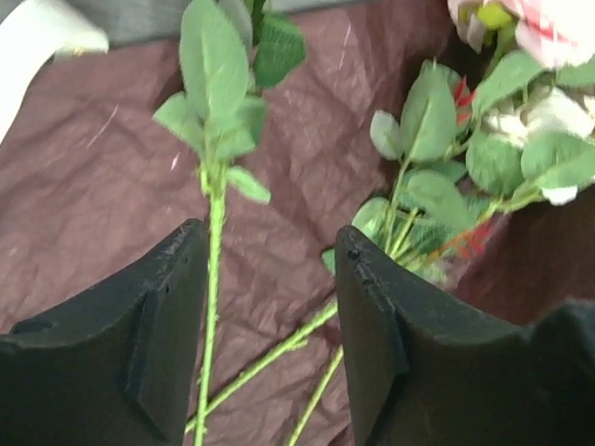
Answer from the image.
- Panning a tight window horizontally from the cream ribbon at pixel x=44, y=31 toward the flower stem at pixel x=216, y=177: is that a pan to the right or left?
- Right
- A horizontal scan of the image sees the cream ribbon at pixel x=44, y=31 before the flower stem at pixel x=216, y=177. At which edge, right or left, does the scan finish?
- Right
